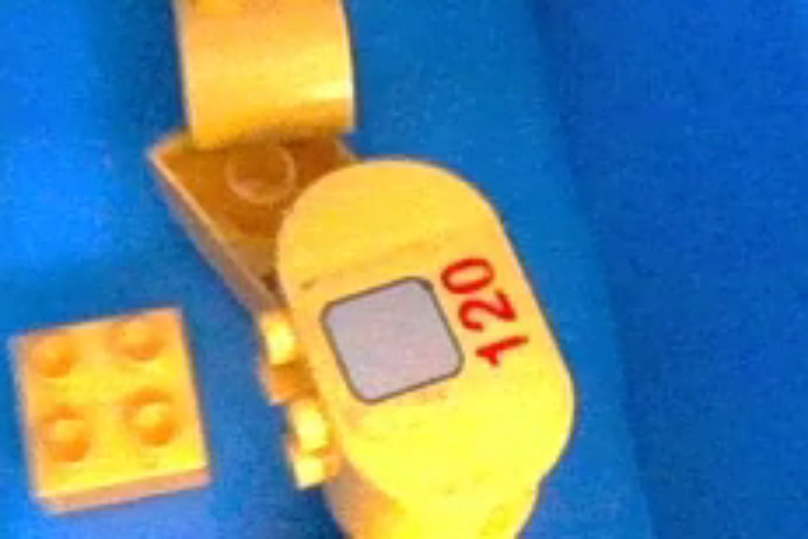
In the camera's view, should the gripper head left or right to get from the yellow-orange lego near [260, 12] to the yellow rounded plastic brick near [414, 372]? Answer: right
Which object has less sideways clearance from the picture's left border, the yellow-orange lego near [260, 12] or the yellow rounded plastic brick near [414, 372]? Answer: the yellow-orange lego
